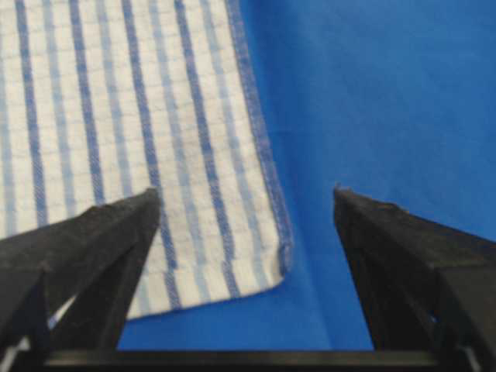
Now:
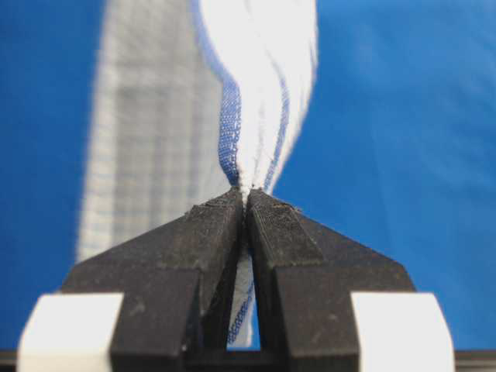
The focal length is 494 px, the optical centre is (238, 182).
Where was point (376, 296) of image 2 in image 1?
on the gripper
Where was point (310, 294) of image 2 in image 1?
on the gripper
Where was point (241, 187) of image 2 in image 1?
moved
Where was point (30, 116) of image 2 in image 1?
out of view
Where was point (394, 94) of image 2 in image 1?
out of view
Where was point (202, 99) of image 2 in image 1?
out of view
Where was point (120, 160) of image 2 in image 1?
out of view
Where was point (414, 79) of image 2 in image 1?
out of view
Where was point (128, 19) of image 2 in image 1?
out of view
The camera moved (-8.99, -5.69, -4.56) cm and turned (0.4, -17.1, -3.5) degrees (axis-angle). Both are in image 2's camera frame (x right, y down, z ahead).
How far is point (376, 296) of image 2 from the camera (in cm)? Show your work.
Same point in image 1: it moves with the camera, so can't triangulate
Depth ~ 7.5 cm
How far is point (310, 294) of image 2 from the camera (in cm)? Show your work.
Same point in image 1: it moves with the camera, so can't triangulate
Depth ~ 8.0 cm
